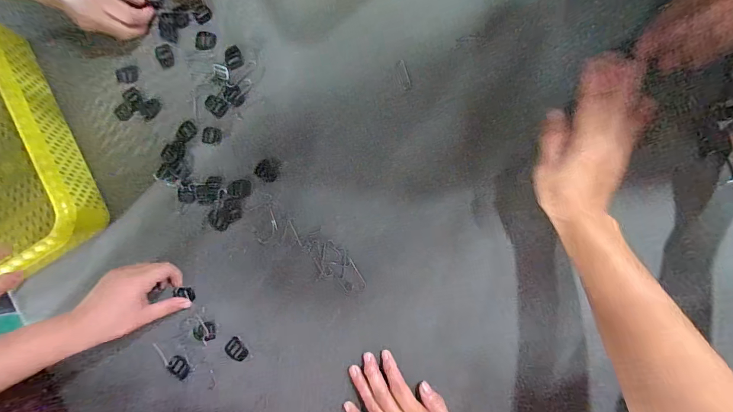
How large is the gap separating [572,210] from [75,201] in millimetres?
553

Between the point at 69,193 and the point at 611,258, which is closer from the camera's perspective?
the point at 611,258

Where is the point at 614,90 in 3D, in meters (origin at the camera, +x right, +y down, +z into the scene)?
(0.225, -0.104, 0.326)

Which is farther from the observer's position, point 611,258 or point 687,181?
point 687,181

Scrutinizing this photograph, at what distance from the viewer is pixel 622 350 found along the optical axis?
0.289 m

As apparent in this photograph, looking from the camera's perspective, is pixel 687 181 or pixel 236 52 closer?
pixel 687 181

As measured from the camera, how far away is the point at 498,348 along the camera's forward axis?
1.358 ft

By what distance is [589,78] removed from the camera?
328 mm

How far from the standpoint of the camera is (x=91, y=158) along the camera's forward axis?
49.2cm

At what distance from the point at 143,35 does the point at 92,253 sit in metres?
0.305

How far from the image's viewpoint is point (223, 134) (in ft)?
1.536

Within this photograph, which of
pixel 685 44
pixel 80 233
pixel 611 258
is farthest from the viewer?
pixel 80 233

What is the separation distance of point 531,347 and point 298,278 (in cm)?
28.4

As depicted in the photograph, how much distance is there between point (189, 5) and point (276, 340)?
1.500ft

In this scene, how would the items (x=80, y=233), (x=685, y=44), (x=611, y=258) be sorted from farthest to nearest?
(x=80, y=233), (x=685, y=44), (x=611, y=258)

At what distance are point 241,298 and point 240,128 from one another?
217mm

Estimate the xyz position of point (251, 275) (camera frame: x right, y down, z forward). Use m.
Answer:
(-0.146, 0.088, 0.457)

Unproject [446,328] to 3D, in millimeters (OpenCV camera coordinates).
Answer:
(95, 146, 427)

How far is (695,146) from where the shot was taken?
1.201 feet

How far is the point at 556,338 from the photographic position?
0.404 m

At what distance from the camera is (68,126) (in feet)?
1.631

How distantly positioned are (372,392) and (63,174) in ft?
1.496

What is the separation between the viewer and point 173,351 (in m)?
0.453
